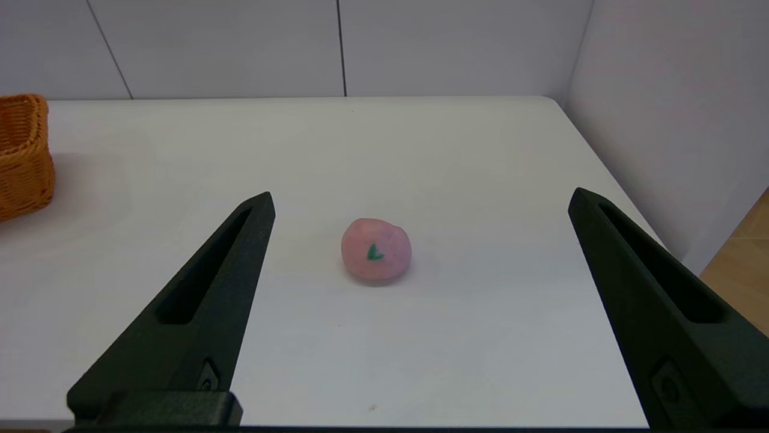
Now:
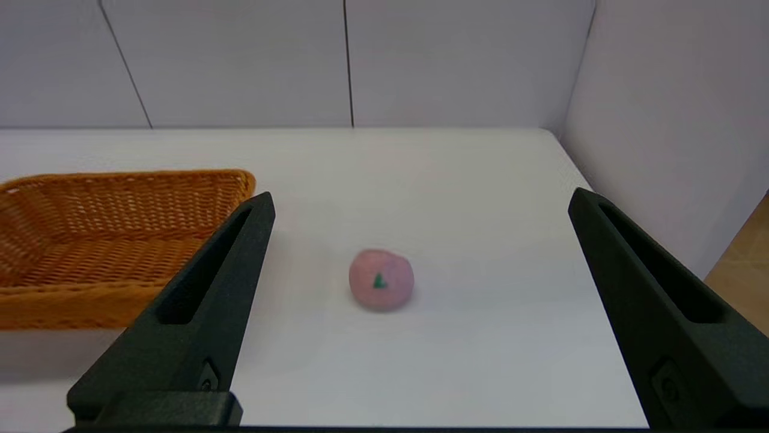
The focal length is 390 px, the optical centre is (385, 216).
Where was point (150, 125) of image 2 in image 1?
[130, 96]
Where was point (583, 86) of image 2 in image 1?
[587, 51]
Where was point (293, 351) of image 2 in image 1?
[282, 327]
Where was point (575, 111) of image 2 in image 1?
[578, 78]
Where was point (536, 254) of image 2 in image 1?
[540, 224]
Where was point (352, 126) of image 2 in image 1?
[344, 96]
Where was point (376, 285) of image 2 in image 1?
[370, 257]
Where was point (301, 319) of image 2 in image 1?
[291, 294]
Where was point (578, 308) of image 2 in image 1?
[584, 280]
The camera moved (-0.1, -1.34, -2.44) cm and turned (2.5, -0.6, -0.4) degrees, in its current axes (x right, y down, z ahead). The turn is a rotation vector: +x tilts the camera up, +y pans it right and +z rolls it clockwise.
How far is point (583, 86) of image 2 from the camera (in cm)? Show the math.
Same point in image 1: (587, 51)
Lens distortion: small
With the camera's turn undone = (587, 51) rotated by (-2.5, 0.6, 0.4) degrees = (590, 71)
Parallax in y = 71 - 86 = -15 px
Pixels from centre = 71 - 216 = -145 px
Depth = (focal length · move down - pixels from centre · move ahead) / parallax = (390 · (-1.34) - (-145) · (-2.44)) / (-15) = (-522.6 - 353.8) / (-15) = -876.4 / (-15) = 58.4 cm
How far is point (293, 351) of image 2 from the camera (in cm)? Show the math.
Same point in image 1: (282, 327)
Lens distortion: small
With the camera's turn undone = (282, 327) rotated by (-2.5, 0.6, 0.4) degrees = (284, 345)
Parallax in x = 284 - 293 = -9 px, too small to triangulate
Depth by eye ≈ 33.0 cm
